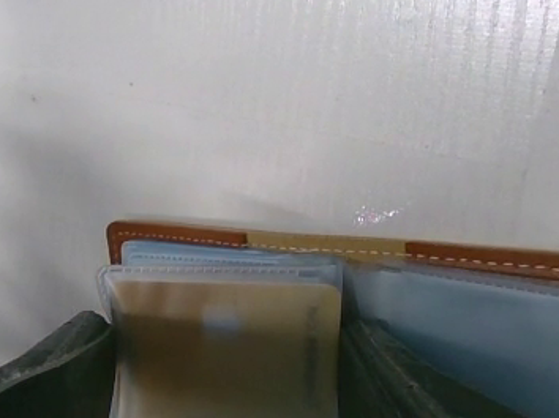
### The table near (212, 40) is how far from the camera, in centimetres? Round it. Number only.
17

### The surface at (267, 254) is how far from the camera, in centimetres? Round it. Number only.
16

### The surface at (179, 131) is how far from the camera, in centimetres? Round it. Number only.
18

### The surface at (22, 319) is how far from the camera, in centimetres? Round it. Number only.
25

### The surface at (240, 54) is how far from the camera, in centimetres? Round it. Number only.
16

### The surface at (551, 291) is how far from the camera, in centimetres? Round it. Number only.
12

